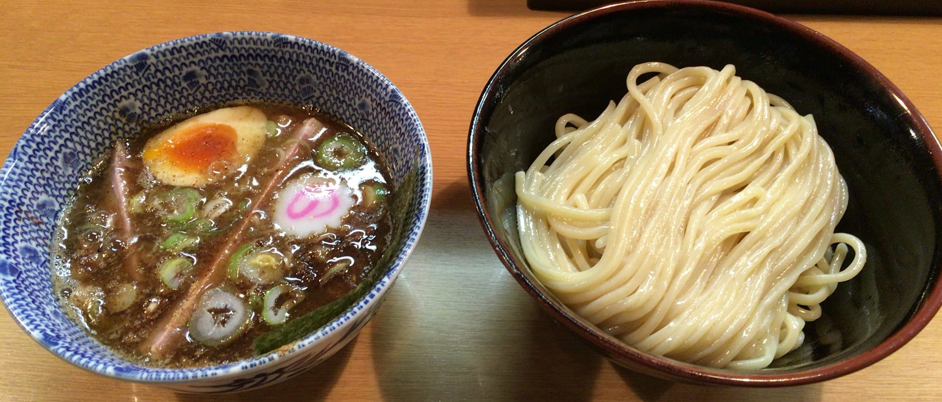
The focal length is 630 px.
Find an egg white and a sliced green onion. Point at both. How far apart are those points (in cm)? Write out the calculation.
Egg white: pixel (223, 116), depth ≈ 27.5 cm
Sliced green onion: pixel (218, 318), depth ≈ 22.4 cm
Gap in the image plane ≈ 8.0 cm
Depth gap = 27.5 - 22.4 = 5.1 cm
Distance = √(gap in the image plane² + depth gap²) = √(8.0² + 5.1²) = 9.5 cm
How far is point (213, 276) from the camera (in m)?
0.234
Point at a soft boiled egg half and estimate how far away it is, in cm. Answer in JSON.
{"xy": [206, 146], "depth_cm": 26.8}
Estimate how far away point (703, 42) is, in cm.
28.0
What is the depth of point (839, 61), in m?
0.251
